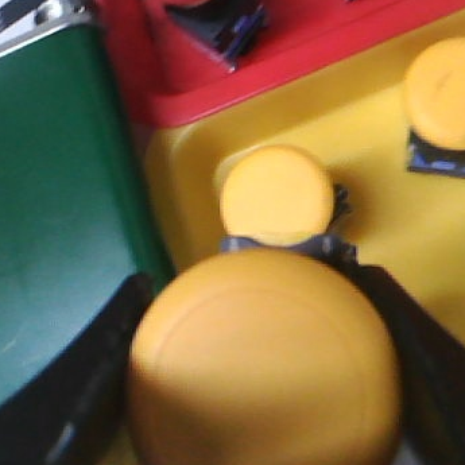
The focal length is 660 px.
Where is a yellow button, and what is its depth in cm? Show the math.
Position in the image: (461, 85)
Opposite edges: (461, 38), (461, 148)
Apparent size = 148 − 38 = 110 px
Real size ≈ 3.7 cm
Distance from the camera = focal length × real size / apparent size = 660 × 3.7 / 110 = 22.2 cm
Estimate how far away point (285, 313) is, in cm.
8.6
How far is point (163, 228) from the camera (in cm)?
25.0
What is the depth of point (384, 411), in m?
0.083
